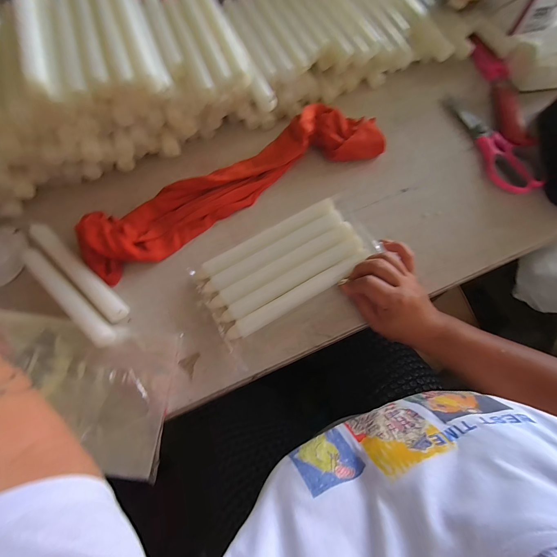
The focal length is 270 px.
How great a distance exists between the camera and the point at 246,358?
31.6 cm

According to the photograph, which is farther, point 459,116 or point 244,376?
point 459,116

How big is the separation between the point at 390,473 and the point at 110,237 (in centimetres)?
38.2

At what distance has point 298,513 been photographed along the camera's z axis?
0.197m

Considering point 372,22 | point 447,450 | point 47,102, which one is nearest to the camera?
point 447,450

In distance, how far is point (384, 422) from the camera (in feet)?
0.801

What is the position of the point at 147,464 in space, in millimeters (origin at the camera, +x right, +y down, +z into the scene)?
(-141, 200, 286)

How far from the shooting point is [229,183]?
15.19 inches

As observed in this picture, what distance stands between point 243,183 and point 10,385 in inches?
12.70

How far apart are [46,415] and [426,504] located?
0.267 meters

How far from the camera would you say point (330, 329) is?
33.1cm

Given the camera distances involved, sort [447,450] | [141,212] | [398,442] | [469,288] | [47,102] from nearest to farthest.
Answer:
[447,450], [398,442], [47,102], [141,212], [469,288]

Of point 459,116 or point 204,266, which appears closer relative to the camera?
point 204,266

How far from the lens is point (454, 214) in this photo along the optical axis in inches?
14.72

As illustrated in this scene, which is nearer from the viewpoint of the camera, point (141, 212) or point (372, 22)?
point (141, 212)

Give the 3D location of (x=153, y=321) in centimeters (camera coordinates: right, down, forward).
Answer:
(-15.6, 5.4, 33.1)

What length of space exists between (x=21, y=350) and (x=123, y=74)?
338mm

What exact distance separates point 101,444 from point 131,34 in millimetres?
475

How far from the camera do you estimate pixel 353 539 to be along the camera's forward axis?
176mm

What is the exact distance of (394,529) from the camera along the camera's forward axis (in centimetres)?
16.9

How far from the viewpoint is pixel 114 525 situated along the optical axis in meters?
0.158

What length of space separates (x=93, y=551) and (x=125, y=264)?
29.0cm

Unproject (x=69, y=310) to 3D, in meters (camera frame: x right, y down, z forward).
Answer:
(-0.256, 0.039, 0.326)
